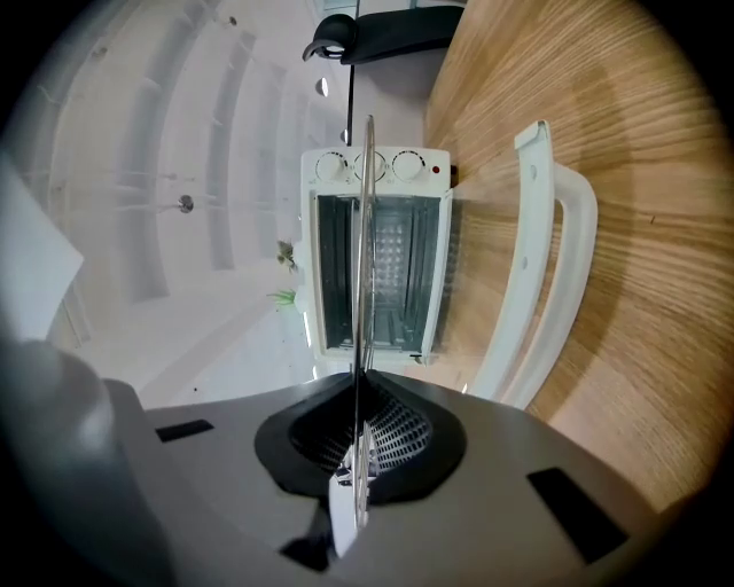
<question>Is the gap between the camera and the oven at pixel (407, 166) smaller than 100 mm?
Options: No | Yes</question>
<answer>No</answer>
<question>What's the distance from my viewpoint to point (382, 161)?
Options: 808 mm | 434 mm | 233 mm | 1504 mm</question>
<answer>233 mm</answer>
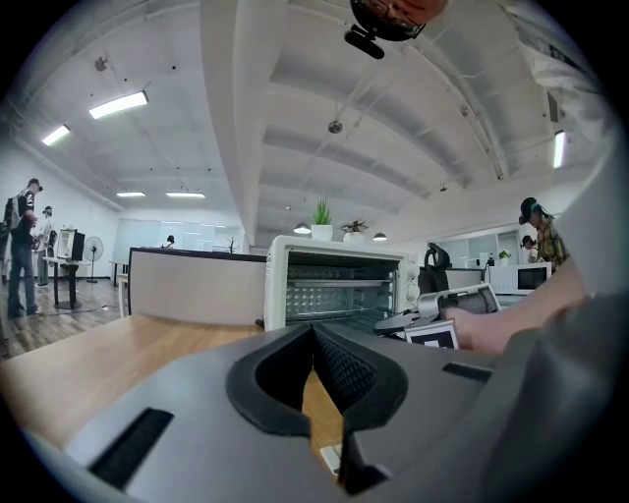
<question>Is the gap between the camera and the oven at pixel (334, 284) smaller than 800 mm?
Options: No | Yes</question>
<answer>Yes</answer>
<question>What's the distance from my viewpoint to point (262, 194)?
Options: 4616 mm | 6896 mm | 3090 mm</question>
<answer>4616 mm</answer>
